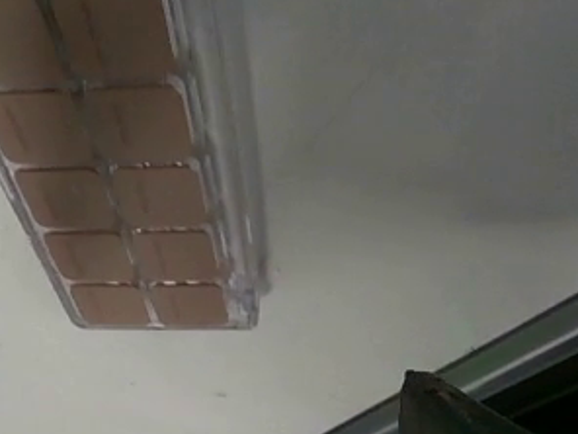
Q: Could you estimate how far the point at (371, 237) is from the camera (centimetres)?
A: 19.2 cm
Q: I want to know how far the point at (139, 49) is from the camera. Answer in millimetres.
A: 136 mm
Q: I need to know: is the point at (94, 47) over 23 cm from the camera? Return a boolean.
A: false
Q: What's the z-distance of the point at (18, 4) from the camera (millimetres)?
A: 127 mm
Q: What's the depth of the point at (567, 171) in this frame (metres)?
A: 0.173 m
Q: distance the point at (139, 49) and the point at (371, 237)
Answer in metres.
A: 0.081 m
